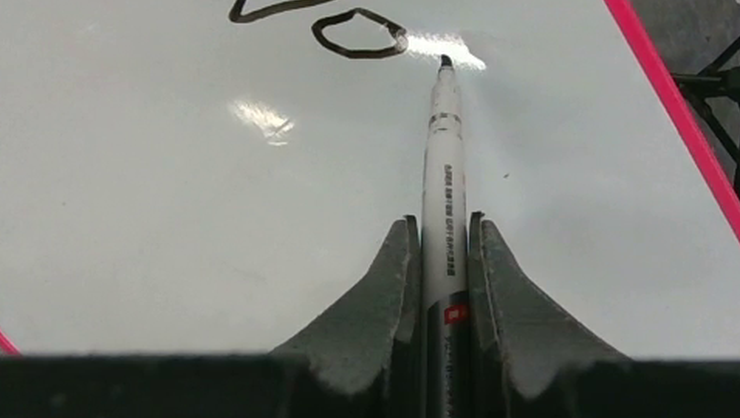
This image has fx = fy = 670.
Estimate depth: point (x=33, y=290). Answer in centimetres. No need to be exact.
30 cm
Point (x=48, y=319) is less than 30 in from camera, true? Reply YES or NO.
YES
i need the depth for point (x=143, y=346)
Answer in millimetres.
297 mm
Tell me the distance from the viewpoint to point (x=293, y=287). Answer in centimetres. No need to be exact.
26 cm
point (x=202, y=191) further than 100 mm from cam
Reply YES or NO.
YES
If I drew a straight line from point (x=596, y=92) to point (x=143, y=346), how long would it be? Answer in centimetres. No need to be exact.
21 cm
